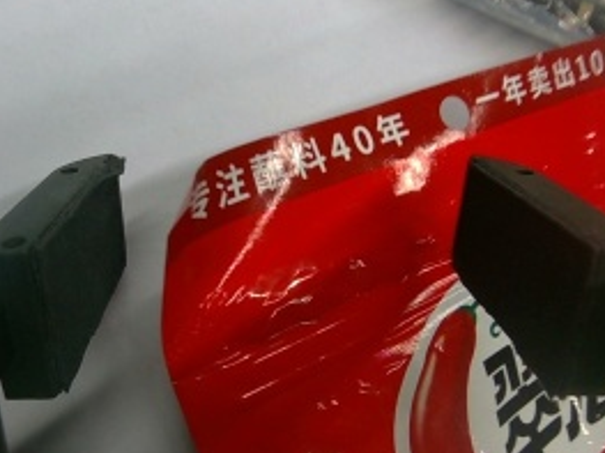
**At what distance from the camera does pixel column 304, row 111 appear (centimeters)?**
13.5

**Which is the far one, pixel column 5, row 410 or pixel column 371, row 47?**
pixel column 371, row 47

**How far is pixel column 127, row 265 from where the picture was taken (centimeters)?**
10.4

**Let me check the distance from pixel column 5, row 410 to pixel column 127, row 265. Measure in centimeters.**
3.5

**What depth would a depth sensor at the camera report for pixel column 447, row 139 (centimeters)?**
11.4

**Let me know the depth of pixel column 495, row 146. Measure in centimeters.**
12.0

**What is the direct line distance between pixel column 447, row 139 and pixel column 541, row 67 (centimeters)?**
3.6

